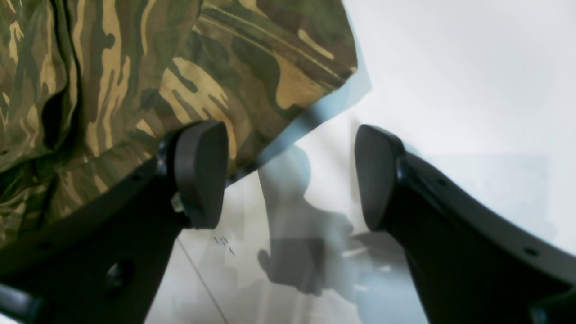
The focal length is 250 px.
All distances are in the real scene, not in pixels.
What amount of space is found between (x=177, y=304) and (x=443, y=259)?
0.193 m

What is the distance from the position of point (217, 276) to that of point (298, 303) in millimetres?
59

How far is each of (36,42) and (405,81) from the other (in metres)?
0.264

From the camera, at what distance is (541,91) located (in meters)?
0.099

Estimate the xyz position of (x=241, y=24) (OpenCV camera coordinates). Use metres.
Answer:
(-0.024, -0.071, 0.127)

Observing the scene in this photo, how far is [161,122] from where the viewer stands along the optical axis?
0.154m

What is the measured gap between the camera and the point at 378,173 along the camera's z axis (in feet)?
0.280

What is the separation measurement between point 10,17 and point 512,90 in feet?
1.181

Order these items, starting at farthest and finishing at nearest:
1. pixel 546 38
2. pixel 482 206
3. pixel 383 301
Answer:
1. pixel 383 301
2. pixel 546 38
3. pixel 482 206

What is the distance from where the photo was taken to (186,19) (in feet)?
0.441

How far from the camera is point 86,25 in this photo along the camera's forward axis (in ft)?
0.559

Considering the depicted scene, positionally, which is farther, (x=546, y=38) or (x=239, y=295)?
(x=239, y=295)

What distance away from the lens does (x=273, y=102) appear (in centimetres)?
12.4

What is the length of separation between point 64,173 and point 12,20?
13.8 centimetres

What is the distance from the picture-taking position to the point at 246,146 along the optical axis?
137 millimetres

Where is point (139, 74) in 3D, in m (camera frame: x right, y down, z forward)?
(-0.093, -0.055, 0.154)

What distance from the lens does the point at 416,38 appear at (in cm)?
11.2

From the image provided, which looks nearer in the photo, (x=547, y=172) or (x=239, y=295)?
(x=547, y=172)

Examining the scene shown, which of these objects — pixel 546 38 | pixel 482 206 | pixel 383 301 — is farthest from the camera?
pixel 383 301

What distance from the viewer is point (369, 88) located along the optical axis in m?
0.121

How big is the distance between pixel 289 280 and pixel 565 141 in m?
0.148

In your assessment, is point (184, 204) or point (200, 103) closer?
point (184, 204)

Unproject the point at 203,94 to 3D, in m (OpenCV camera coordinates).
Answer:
(-0.049, -0.039, 0.141)
